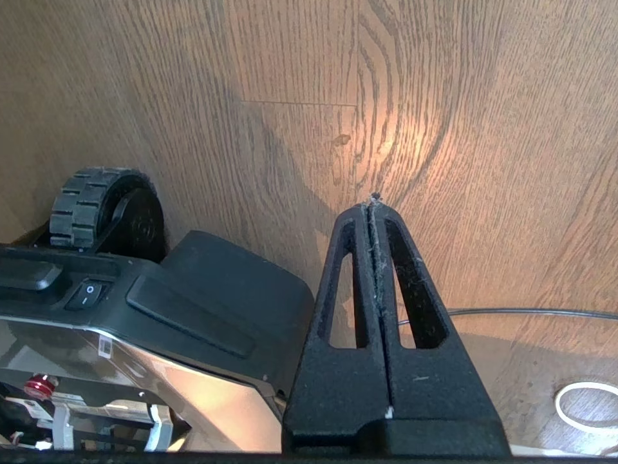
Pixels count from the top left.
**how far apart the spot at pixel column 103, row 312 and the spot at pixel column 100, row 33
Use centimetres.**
approx. 28 cm

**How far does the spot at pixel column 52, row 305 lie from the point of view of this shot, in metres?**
approx. 0.35 m

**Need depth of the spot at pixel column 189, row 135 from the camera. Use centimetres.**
approx. 48 cm

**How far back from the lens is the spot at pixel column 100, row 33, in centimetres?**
approx. 42 cm

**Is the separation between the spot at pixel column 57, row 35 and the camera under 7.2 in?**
no

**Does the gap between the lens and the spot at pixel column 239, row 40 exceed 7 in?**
yes

